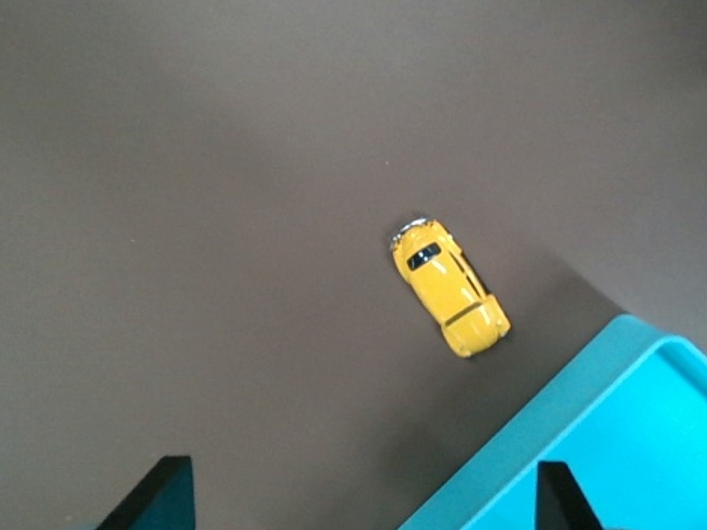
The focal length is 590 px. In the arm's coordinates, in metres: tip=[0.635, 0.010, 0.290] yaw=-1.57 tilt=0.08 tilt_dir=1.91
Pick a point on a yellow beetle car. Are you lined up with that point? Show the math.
Yellow beetle car: pixel (432, 265)
Going straight down, the gripper lands at: (417, 291)
Offset right in the picture ≈ 0.011 m
Offset up in the picture ≈ 0.019 m
Picture right, in the arm's axes = (cos(yaw), sin(yaw)) = (cos(-1.57), sin(-1.57)) = (0.001, -1.000)
Picture up, in the arm's axes = (-sin(yaw), cos(yaw)) = (1.000, 0.001)
Move = offset right × picture right + offset up × picture up = 0.011 × (0.001, -1.000) + 0.019 × (1.000, 0.001) = (0.019, -0.011) m
New position = tip + move = (0.635, 0.010) + (0.019, -0.011) = (0.654, -0.001) m
Distance to move = √(0.019² + (-0.011)²) = 0.022 m
Lined up (within 0.02 m)? 0.022 ≥ 0.02, so no
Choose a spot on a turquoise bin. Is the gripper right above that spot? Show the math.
Turquoise bin: pixel (679, 461)
Going straight down, the gripper lands at: (417, 291)
Offset right in the picture ≈ 0.202 m
Offset up in the picture ≈ -0.140 m
Picture right, in the arm's axes = (cos(yaw), sin(yaw)) = (cos(-1.57), sin(-1.57)) = (0.001, -1.000)
Picture up, in the arm's axes = (-sin(yaw), cos(yaw)) = (1.000, 0.001)
Move = offset right × picture right + offset up × picture up = 0.202 × (0.001, -1.000) + (-0.140) × (1.000, 0.001) = (-0.140, -0.202) m
New position = tip + move = (0.635, 0.010) + (-0.140, -0.202) = (0.495, -0.192) m
Distance to move = √((-0.140)² + (-0.202)²) = 0.246 m
Lined up (within 0.02 m)? 0.246 ≥ 0.02, so no
